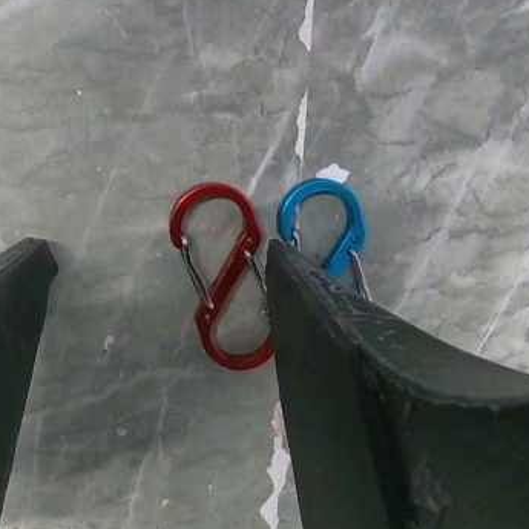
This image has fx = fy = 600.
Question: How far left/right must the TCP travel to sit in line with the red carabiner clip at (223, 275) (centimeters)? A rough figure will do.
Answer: 1 to the right

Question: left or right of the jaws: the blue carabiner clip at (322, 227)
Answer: right

